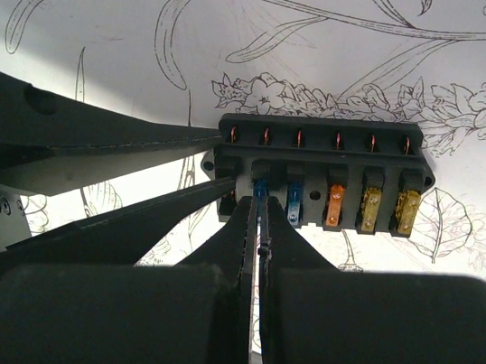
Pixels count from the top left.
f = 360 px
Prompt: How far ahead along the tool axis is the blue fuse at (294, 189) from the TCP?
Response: 0.009m

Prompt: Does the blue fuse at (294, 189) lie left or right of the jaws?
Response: right

